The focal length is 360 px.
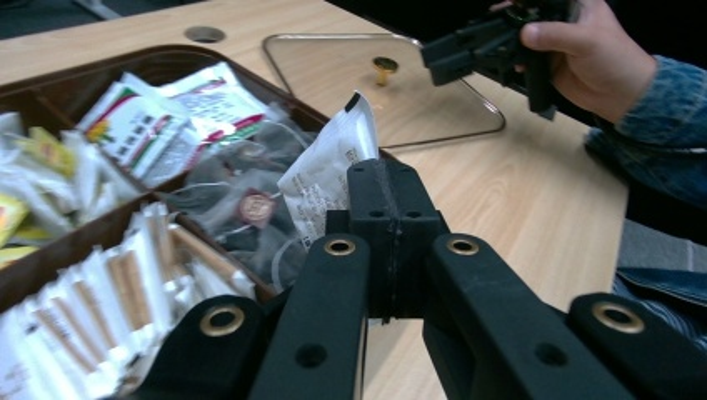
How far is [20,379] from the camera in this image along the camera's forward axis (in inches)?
5.83

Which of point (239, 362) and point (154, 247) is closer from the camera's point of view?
point (239, 362)

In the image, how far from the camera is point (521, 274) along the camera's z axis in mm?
287

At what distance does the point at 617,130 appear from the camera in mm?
365

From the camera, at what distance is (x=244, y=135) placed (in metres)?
0.255

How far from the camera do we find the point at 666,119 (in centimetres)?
32.7

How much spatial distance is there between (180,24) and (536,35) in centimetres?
42.9

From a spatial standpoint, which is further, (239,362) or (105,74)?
(105,74)

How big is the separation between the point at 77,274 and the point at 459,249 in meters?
0.189

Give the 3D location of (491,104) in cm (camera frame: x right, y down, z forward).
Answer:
(18.6, -12.7, 48.1)

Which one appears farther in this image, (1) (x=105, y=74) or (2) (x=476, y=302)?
(1) (x=105, y=74)

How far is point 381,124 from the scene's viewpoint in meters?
0.398

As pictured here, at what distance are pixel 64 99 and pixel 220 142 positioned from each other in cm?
11.7

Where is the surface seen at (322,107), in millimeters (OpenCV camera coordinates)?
(-32, -102, 401)

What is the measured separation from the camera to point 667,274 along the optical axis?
0.330m

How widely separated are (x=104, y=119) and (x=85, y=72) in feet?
0.122

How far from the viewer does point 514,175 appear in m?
0.379

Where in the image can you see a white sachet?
(329, 172)
